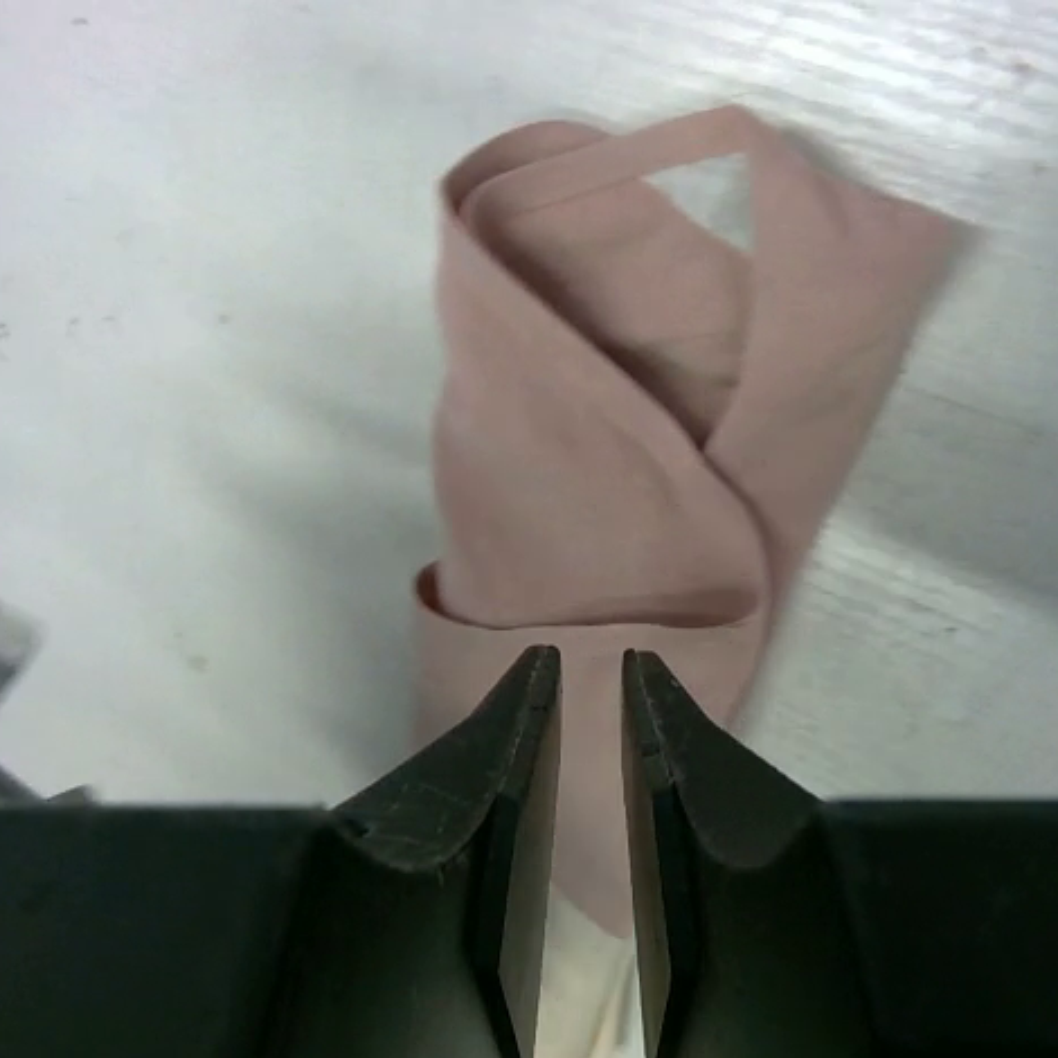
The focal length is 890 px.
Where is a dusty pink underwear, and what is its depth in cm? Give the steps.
Pixel: (665, 395)
Opposite edges: (439, 409), (794, 575)
Apparent span = sqrt((794 - 439)^2 + (575 - 409)^2) = 392 px
Real span ≈ 9.3 cm
Distance from the camera = focal length * real span / apparent span = 890 * 9.3 / 392 = 21.1 cm
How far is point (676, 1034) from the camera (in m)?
0.068
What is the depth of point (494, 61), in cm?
19.2
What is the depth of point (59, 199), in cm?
27.1
